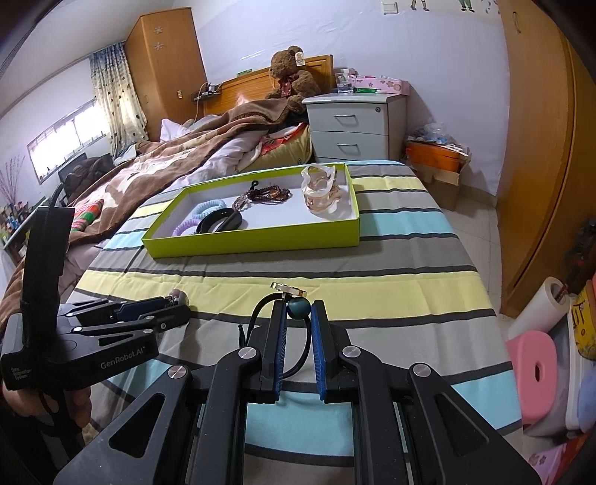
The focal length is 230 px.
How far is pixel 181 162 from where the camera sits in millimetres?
916

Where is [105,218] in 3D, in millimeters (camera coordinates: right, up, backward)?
(-661, 111, -588)

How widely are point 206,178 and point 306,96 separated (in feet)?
2.452

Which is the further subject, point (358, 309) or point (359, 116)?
point (359, 116)

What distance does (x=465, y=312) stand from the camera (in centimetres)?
14.7

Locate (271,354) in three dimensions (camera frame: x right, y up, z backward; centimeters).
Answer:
(-0.9, -3.7, -7.7)

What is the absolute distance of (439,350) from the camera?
0.436 ft

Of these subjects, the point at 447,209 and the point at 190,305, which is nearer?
the point at 190,305

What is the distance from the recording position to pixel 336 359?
0.075 metres

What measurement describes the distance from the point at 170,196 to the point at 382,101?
82.5cm

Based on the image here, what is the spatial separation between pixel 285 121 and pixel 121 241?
1.007 metres

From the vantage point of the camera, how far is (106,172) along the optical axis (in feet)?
5.543

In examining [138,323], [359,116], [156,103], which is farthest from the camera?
[156,103]

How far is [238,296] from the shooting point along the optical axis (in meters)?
0.208

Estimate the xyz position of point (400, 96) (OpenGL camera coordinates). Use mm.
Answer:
(516, 762, -860)

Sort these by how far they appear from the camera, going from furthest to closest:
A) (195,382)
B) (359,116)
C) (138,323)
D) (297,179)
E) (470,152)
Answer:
1. (470,152)
2. (359,116)
3. (297,179)
4. (138,323)
5. (195,382)

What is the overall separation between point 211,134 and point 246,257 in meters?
1.102

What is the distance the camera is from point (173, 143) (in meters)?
1.282

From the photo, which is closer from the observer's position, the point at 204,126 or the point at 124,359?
the point at 124,359

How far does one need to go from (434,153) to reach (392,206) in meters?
0.947

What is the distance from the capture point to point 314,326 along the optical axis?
0.098m

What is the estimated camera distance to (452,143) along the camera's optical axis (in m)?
0.932

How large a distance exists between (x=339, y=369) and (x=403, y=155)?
1.229 meters
